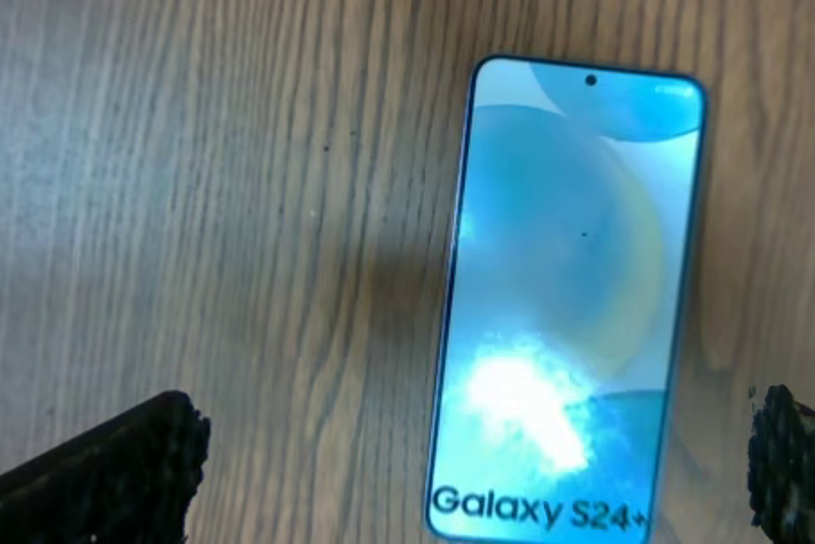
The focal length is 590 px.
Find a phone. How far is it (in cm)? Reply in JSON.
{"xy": [573, 232], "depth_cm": 18.5}
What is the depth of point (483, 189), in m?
0.183
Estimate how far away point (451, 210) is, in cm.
19.2
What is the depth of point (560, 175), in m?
0.184
